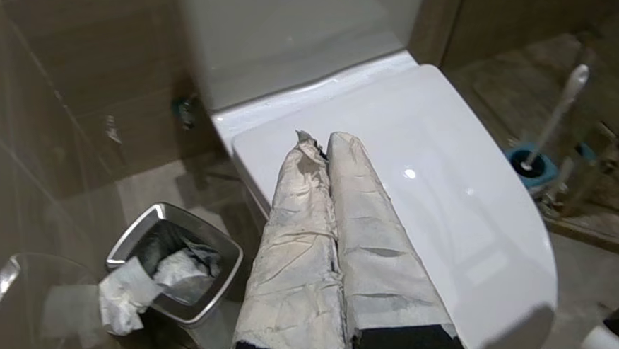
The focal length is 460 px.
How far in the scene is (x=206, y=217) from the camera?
47.32 inches

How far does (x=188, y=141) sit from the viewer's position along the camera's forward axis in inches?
48.90

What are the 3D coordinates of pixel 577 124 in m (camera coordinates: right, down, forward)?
(0.558, -0.103, 0.997)

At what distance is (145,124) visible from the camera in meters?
1.13

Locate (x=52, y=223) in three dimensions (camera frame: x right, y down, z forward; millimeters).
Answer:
(-375, 71, 646)

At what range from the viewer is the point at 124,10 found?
86.2 centimetres

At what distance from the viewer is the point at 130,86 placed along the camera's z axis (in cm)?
101.1

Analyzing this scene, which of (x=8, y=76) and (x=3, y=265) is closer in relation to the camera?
(x=3, y=265)

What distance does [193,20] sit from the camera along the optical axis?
0.64 meters

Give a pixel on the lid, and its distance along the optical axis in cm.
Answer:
(449, 199), 70.2 cm

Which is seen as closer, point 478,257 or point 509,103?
point 478,257

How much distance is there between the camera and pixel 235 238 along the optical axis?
1.17m

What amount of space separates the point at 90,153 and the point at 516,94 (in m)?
1.19

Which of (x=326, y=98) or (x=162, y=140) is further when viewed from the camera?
(x=162, y=140)

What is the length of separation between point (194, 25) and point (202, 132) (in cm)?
61.5

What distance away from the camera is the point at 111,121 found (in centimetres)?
107.3

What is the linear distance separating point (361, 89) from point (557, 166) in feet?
1.82

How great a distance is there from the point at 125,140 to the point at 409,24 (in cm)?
73.8
